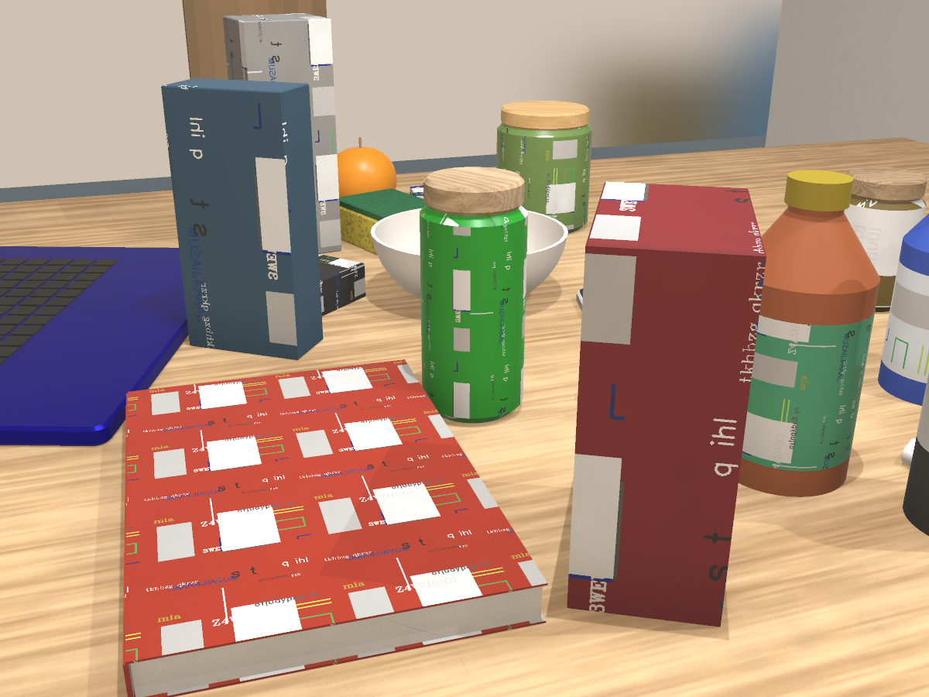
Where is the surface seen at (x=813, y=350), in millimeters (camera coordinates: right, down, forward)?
(166, 1, 473)

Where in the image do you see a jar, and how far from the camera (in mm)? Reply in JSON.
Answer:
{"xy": [473, 292], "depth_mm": 541}

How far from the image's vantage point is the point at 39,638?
0.401 meters

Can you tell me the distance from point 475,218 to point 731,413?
206mm

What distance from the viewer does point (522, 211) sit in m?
0.547

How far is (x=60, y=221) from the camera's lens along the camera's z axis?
3.223 feet

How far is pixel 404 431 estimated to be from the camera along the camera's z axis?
0.526m

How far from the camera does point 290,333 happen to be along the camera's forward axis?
656 mm

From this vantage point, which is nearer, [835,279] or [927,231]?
[835,279]

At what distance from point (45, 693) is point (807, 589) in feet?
1.024

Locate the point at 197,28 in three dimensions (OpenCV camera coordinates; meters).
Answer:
(-0.759, -0.911, 2.834)

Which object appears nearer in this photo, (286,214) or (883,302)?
(286,214)

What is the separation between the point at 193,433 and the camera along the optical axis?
1.718ft

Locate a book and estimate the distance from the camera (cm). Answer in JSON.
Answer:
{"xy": [305, 530], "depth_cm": 43.9}

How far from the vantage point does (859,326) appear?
47.4 centimetres

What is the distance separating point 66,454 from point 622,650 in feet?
1.057

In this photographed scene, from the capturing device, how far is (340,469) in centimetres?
48.9

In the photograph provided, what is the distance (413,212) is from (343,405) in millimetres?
296

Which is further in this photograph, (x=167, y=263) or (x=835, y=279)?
(x=167, y=263)
